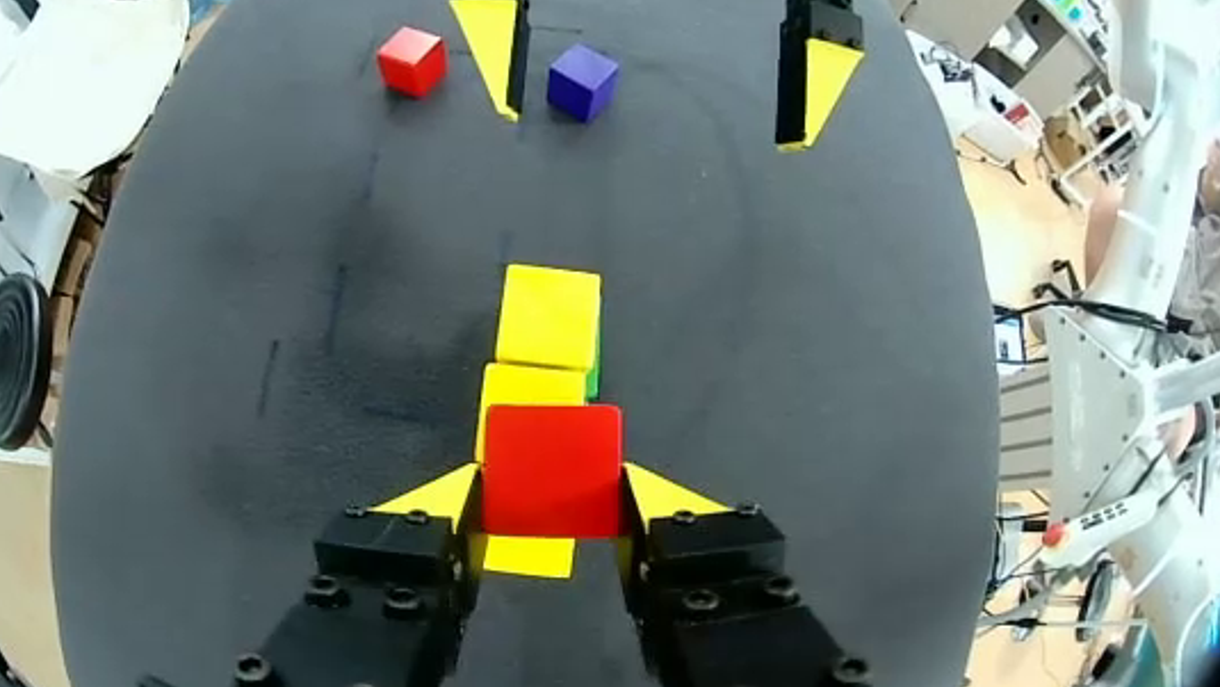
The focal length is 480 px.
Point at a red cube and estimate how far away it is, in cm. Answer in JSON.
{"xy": [413, 55], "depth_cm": 25.3}
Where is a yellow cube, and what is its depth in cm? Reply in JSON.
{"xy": [550, 306], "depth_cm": 15.0}
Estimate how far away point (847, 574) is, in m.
0.202
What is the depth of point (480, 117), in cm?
27.8
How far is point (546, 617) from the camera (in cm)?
19.2
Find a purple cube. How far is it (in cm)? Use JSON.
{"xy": [580, 78], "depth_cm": 25.4}
